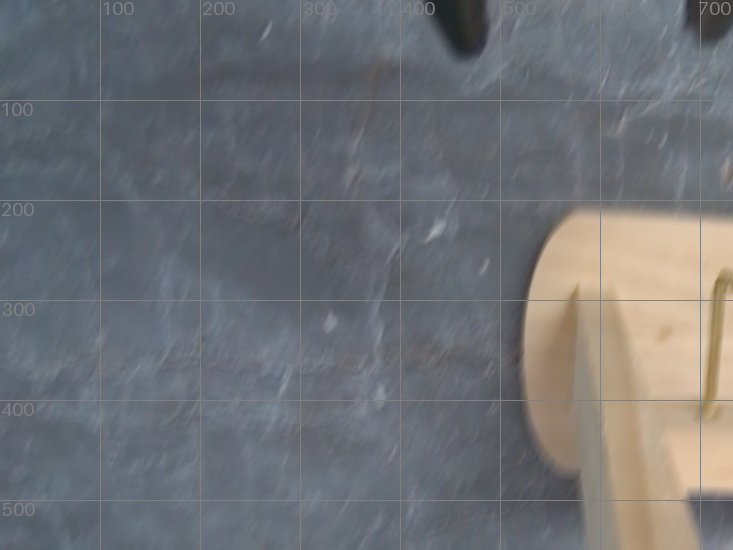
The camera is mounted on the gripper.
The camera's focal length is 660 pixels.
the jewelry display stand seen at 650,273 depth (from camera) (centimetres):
21
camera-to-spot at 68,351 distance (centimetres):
28
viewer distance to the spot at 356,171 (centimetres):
24
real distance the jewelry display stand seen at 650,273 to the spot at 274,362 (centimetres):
14
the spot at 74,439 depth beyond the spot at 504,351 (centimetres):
5
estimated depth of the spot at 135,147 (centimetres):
26
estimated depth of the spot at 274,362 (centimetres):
26
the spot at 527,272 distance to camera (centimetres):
23
